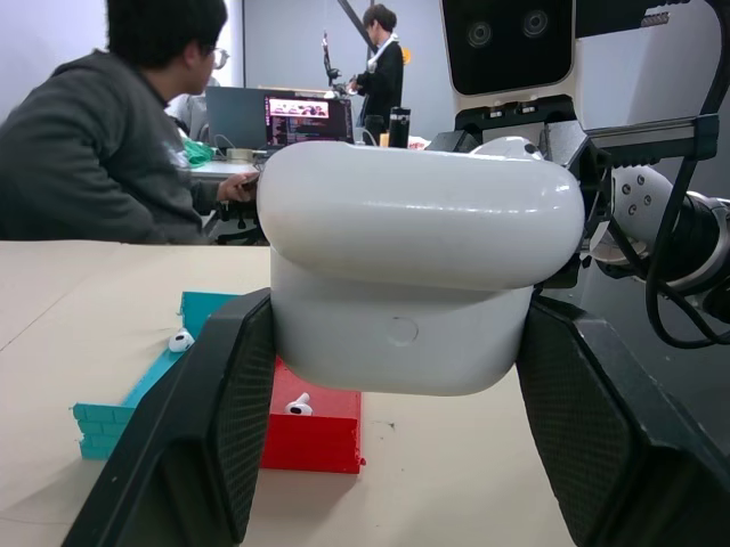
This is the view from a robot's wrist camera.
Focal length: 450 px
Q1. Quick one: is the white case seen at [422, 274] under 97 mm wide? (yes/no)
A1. yes

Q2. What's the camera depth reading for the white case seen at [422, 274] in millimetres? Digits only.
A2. 77

